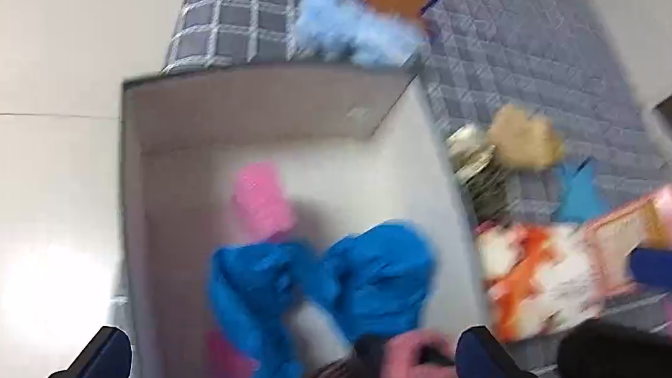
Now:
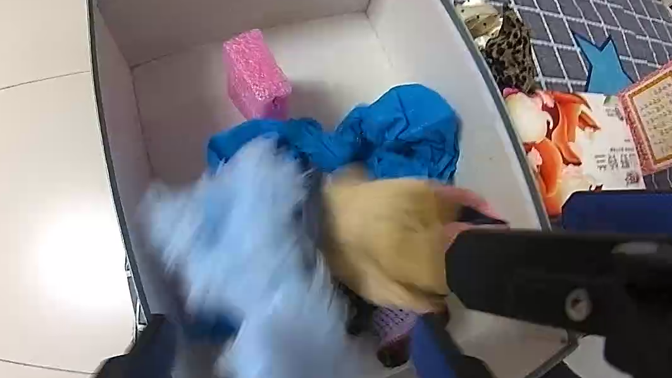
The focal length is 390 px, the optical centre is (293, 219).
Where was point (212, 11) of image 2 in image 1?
[230, 121]
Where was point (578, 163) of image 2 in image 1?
[537, 294]
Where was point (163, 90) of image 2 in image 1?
[174, 186]
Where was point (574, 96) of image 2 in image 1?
[544, 230]
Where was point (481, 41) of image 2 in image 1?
[467, 172]
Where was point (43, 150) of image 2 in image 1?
[34, 184]
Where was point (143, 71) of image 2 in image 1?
[157, 163]
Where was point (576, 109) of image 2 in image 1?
[542, 244]
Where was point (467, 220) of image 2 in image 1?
[432, 343]
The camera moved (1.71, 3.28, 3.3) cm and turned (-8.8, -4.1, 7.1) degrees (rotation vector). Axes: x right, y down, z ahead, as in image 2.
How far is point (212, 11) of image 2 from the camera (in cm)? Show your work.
Match in image 1: (230, 121)
Lens distortion: too large to triangulate
Estimated depth ≈ 23.5 cm
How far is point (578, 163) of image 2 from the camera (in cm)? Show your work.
Match in image 1: (537, 294)
Lens distortion: too large to triangulate
Estimated depth ≈ 21.2 cm
